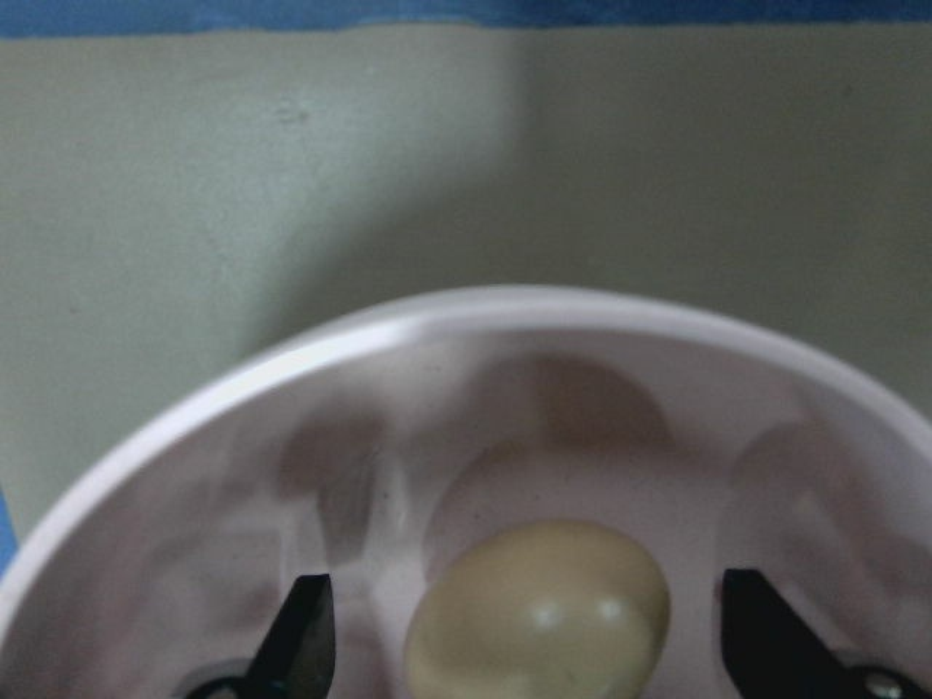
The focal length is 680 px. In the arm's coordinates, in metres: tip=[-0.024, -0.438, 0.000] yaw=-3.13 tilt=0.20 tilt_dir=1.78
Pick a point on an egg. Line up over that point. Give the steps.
Egg: pixel (551, 610)
Where the gripper would land: (522, 594)
Error right in the picture ≈ 0.002 m
Error up in the picture ≈ 0.017 m (as if seen from straight overhead; perspective puts the point's pixel below the landing spot)
Picture right, in the arm's axes = (cos(yaw), sin(yaw)) = (cos(-3.13), sin(-3.13)) = (-1.000, -0.012)
Picture up, in the arm's axes = (-sin(yaw), cos(yaw)) = (0.012, -1.000)
Move = error right × picture right + error up × picture up = 0.002 × (-1.000, -0.012) + 0.017 × (0.012, -1.000) = (-0.002, -0.017) m
Goal = tip + move = (-0.024, -0.438) + (-0.002, -0.017) = (-0.026, -0.455) m
Distance to move = √((-0.002)² + (-0.017)²) = 0.017 m
Lined up already (within 0.02 m)? 0.017 < 0.02, so yes
